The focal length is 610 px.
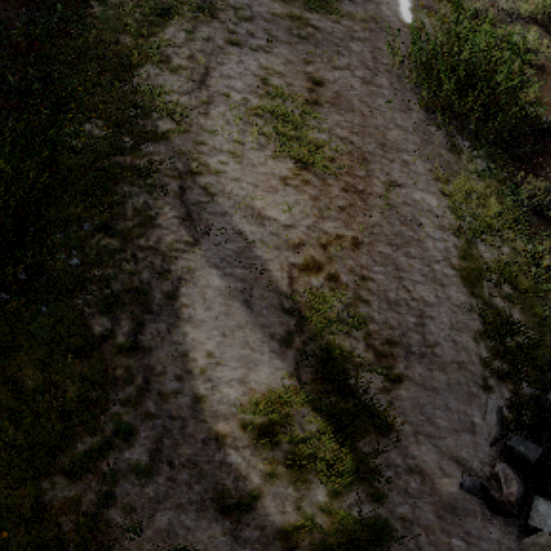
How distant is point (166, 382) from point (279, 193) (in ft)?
7.99

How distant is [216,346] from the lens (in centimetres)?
488

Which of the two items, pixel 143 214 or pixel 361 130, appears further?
pixel 361 130

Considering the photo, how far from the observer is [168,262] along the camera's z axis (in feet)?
17.6

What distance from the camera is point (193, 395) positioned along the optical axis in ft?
14.9

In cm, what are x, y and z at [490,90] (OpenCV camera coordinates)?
(280, -231, 820)

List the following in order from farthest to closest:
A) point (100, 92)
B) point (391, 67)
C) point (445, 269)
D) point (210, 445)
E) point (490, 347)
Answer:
point (391, 67) > point (100, 92) > point (445, 269) > point (490, 347) > point (210, 445)

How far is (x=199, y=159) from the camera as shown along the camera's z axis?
20.8ft

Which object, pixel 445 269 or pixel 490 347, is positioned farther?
pixel 445 269

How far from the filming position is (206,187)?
20.0ft

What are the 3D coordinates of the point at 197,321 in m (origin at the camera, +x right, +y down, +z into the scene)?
(-0.61, 0.39, 5.01)

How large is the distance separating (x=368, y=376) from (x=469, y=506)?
133 cm

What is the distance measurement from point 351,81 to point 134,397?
16.2 ft

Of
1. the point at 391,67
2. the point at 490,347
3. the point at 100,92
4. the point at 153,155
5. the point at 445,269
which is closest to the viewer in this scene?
the point at 490,347

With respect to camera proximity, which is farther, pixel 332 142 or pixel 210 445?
pixel 332 142

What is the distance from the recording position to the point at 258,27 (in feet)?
26.4

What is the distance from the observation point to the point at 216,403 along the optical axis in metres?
4.55

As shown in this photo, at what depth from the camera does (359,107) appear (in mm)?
7459

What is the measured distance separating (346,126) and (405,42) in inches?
83.1

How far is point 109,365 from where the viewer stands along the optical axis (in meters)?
4.63

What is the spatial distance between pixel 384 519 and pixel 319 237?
279 cm

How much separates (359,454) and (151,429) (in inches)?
59.7

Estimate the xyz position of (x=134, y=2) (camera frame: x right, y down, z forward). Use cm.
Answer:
(-148, -288, 777)
